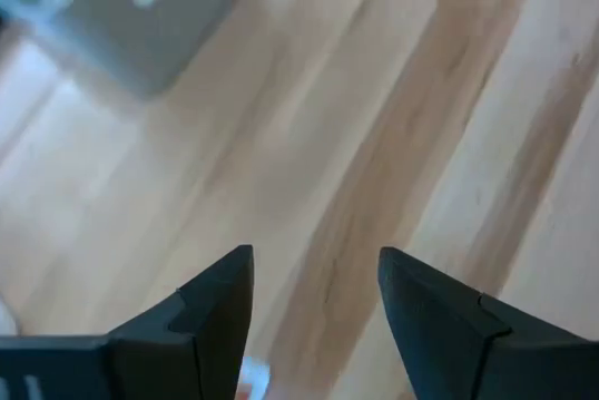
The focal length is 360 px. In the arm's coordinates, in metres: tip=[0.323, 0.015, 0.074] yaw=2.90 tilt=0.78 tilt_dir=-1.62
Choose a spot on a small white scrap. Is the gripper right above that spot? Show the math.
Small white scrap: at (254, 378)
Where the gripper would land: (339, 302)
Error right in the picture ~ -0.042 m
Error up in the picture ~ -0.034 m
Picture right, in the arm's axes = (cos(yaw), sin(yaw)) = (cos(2.90), sin(2.90)) = (-0.971, 0.239)
Picture up, in the arm's axes = (-sin(yaw), cos(yaw)) = (-0.239, -0.971)
Move = error right * picture right + error up * picture up = -0.042 * (-0.971, 0.239) + (-0.034) * (-0.239, -0.971) = (0.049, 0.023) m
Target = tip + move = (0.323, 0.015) + (0.049, 0.023) = (0.372, 0.038) m
Length of the move = sqrt(0.049**2 + 0.023**2) = 0.054 m
Lined up (within 0.02 m)? 0.054 >= 0.02, so no
